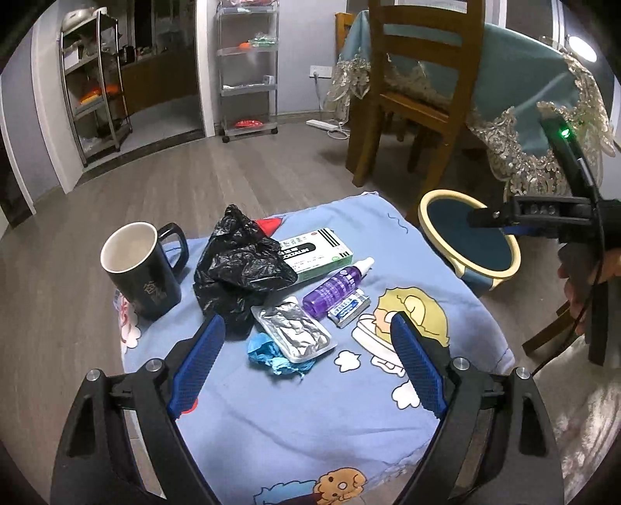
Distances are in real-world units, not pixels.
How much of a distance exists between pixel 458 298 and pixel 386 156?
3.565 ft

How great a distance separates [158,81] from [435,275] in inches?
133.16

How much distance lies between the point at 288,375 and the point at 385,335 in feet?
0.439

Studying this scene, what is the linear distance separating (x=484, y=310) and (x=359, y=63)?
858 millimetres

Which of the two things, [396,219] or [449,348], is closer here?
[449,348]

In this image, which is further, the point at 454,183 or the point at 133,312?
the point at 454,183

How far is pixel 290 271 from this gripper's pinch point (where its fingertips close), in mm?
156

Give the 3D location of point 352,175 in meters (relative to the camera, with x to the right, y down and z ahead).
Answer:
(0.199, -0.356, 1.019)

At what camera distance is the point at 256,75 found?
1.127 metres

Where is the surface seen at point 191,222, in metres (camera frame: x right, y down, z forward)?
(-0.406, -0.113, 0.761)

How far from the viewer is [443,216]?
1.652 feet

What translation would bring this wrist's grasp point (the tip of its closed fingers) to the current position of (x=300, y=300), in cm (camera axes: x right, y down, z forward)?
(-0.9, 2.8, 18.9)

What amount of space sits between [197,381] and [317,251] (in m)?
0.280

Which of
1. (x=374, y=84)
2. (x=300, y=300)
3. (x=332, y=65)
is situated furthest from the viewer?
(x=332, y=65)

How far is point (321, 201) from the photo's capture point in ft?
2.845

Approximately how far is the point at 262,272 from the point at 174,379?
21.9 cm

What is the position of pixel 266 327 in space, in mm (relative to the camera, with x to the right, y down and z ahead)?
(-46, 82, 259)

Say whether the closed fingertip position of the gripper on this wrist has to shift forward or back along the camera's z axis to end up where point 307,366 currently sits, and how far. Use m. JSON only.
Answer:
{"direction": "forward", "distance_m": 0.114}

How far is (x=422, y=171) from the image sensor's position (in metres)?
1.124

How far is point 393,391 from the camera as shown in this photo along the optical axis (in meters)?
0.237

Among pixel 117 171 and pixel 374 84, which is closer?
pixel 374 84

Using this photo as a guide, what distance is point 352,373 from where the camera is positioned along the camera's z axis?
0.255m

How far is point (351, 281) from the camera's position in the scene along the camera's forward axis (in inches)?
12.38

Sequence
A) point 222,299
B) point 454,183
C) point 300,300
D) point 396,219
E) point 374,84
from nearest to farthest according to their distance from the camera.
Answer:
point 222,299 → point 300,300 → point 396,219 → point 374,84 → point 454,183

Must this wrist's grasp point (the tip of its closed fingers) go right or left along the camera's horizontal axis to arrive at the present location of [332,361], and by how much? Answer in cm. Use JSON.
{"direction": "right", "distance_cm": 3.0}

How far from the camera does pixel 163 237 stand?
25.4cm

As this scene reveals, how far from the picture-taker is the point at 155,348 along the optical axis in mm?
244
